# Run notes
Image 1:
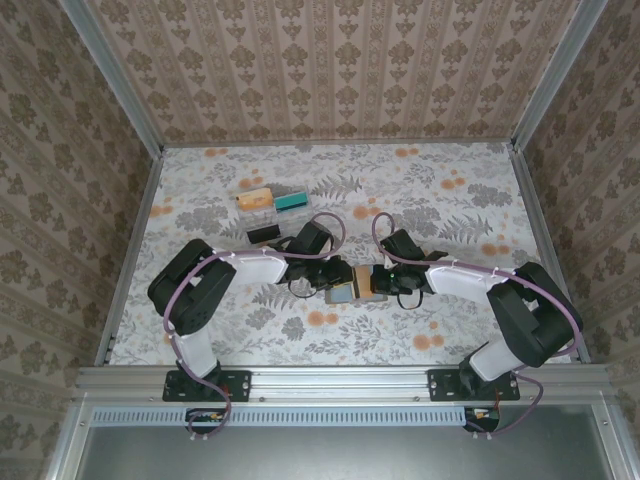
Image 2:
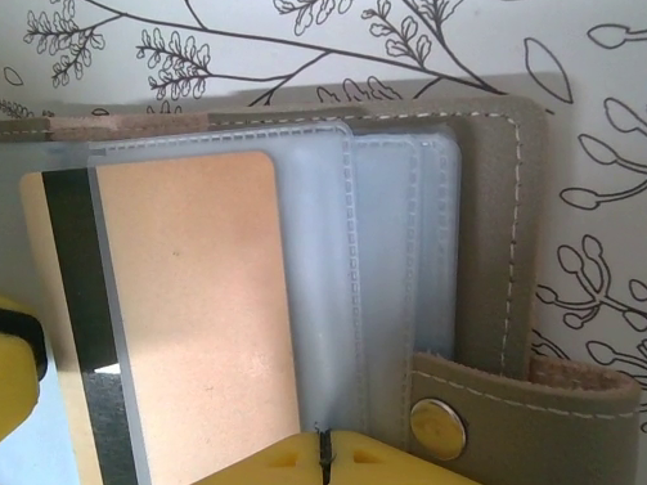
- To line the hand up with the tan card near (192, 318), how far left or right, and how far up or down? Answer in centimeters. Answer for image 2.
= left: 2.5 and up: 2.4
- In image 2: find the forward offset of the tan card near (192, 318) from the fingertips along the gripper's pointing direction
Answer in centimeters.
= 1.1
